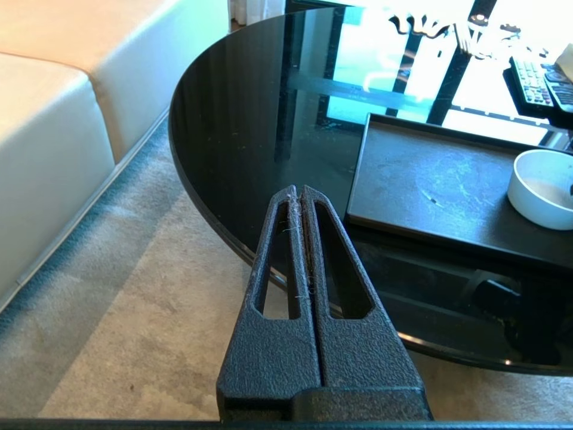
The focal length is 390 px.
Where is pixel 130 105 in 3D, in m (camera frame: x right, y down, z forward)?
(-0.390, -0.272, 0.956)

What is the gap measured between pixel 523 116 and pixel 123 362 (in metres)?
0.897

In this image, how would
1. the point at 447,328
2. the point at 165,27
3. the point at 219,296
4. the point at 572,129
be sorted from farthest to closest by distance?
the point at 165,27
the point at 219,296
the point at 572,129
the point at 447,328

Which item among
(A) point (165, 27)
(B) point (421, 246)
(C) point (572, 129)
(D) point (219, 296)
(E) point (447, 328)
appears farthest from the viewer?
(A) point (165, 27)

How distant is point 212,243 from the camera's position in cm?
100.7

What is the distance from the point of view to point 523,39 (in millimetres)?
937

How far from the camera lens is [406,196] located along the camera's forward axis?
535 mm

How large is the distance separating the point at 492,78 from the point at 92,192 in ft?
2.976

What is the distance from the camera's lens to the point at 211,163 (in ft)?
1.808

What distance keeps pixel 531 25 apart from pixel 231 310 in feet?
3.302

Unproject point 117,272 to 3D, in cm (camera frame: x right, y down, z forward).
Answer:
(-41.4, 14.2, 93.0)

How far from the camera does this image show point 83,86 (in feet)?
2.573

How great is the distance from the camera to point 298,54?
0.808m

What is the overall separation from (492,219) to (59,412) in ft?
2.668

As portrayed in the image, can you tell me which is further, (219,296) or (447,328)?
(219,296)

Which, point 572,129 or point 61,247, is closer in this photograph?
point 572,129

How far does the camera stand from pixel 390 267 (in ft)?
1.499

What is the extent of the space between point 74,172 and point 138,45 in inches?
13.86

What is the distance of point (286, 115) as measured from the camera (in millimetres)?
651

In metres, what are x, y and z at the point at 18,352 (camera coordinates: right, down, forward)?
(-0.563, 0.288, 0.779)

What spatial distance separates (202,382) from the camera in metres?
0.763

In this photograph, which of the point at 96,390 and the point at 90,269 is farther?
the point at 90,269

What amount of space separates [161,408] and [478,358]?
58.9 centimetres
